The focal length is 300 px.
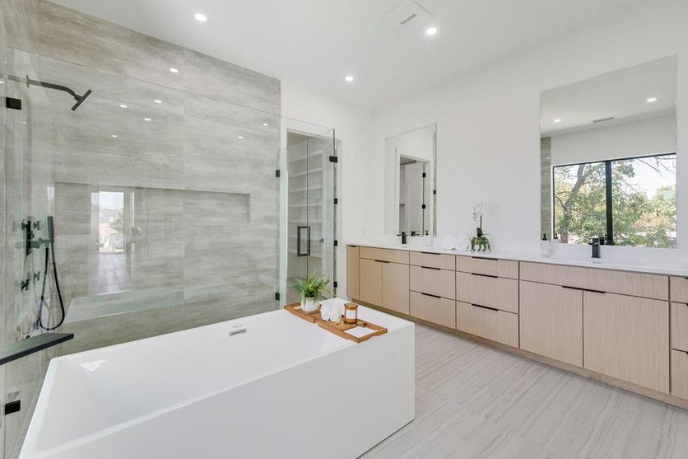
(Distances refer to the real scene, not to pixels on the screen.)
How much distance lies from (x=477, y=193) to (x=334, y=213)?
1637mm

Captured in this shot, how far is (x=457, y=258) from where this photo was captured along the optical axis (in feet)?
9.90

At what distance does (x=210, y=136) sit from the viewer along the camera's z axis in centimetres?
280

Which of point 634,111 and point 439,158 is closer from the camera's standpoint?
point 634,111

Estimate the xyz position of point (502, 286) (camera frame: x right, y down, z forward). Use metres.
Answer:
(1.42, 0.51, 2.68)

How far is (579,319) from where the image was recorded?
2.24 m

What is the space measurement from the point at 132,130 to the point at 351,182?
2583 millimetres

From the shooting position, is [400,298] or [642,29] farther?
[400,298]

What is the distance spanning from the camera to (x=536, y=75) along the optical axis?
2.85m

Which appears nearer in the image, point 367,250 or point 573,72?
point 573,72

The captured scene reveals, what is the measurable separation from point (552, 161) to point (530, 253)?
868 millimetres

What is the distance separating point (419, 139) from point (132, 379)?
3666 mm

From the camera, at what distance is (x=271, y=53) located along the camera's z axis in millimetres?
3013

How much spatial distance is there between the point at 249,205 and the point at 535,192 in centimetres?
279

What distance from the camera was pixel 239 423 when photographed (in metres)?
1.21

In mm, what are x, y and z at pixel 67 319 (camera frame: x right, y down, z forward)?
(-2005, 651, 2235)

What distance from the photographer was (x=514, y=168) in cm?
301

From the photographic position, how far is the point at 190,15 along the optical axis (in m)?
2.47

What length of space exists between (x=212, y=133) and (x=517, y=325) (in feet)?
10.6

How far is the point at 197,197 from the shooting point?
2761mm

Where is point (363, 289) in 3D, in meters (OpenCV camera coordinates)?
(0.26, 0.80, 4.03)
